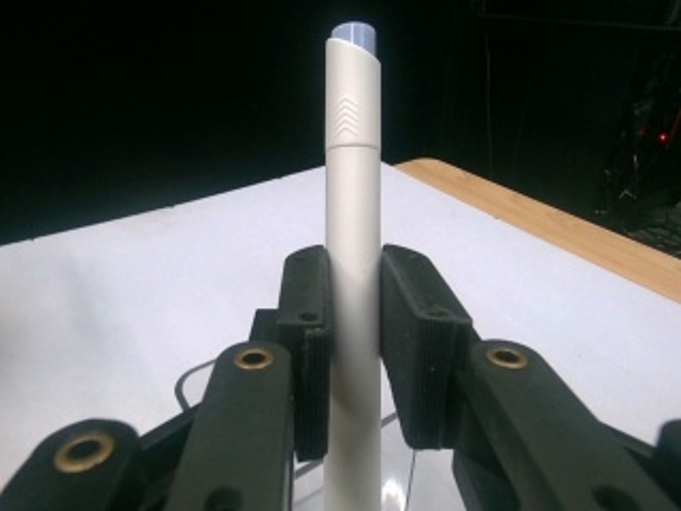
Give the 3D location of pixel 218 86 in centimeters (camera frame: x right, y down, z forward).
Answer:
(-21.0, -28.9, 77.5)

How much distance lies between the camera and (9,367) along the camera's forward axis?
269 mm

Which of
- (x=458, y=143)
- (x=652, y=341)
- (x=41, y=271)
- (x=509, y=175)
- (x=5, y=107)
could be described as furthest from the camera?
(x=509, y=175)

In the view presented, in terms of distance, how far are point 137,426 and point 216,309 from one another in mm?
104

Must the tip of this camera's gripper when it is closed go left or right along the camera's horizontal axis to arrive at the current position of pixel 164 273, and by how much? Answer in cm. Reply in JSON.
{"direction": "left", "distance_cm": 14.1}

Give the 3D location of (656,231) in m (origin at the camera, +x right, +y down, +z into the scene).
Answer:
(1.163, -0.090, 1.796)

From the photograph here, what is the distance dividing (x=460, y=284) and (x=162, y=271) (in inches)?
9.19

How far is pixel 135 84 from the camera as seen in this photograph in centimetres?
69.0

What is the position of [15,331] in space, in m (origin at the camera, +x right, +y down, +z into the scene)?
(-0.220, 0.051, 0.296)

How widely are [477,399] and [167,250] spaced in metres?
0.370

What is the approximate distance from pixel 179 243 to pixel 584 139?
1.425 m

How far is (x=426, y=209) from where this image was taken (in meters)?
0.462

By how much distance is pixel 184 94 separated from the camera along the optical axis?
0.743m

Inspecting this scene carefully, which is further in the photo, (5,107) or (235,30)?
(235,30)

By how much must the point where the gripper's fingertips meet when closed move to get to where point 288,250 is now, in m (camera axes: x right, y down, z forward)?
(-0.045, -0.011, 0.286)

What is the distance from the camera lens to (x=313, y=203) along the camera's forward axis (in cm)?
47.7

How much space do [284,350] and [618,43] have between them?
4.016 feet

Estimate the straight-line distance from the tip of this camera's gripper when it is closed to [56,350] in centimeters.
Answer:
25.5

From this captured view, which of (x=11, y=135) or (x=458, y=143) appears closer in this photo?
(x=11, y=135)

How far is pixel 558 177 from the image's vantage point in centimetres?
155.1

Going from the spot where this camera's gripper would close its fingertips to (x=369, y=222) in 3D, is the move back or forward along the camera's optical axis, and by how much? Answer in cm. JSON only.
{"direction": "back", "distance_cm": 1.8}

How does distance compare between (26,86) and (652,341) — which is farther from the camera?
(26,86)

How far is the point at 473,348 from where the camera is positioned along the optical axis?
0.073m

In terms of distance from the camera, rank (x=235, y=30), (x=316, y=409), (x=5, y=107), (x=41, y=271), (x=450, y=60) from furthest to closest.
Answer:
(x=450, y=60)
(x=235, y=30)
(x=5, y=107)
(x=41, y=271)
(x=316, y=409)

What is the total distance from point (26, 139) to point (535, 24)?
3.750 feet

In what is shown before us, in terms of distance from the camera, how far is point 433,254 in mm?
392

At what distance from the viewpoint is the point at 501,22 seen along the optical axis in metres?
1.258
